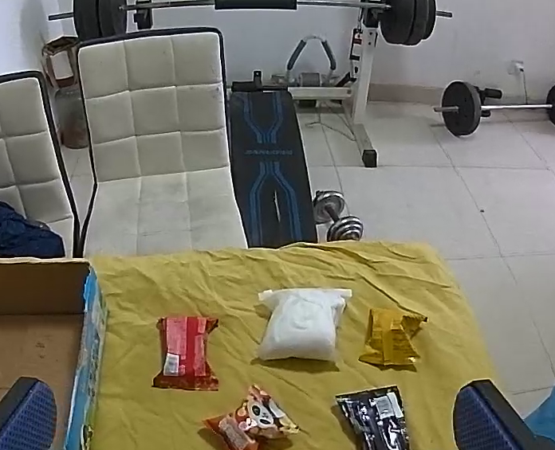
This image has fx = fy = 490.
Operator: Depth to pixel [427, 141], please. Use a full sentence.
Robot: Measured from the camera, pixel [427, 141] is 2344 millimetres away.
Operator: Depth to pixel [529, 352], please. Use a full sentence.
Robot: Measured from the camera, pixel [529, 352] is 1469 millimetres away.
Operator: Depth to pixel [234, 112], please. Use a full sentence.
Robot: Measured from the camera, pixel [234, 112] is 2034 millimetres away.
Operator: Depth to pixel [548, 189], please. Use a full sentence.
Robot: Measured from the camera, pixel [548, 189] is 2142 millimetres away.
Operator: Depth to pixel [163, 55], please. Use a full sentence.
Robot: Measured from the camera, pixel [163, 55] is 1186 millimetres away.
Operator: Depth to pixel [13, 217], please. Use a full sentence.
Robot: Measured from the camera, pixel [13, 217] is 1116 millimetres away.
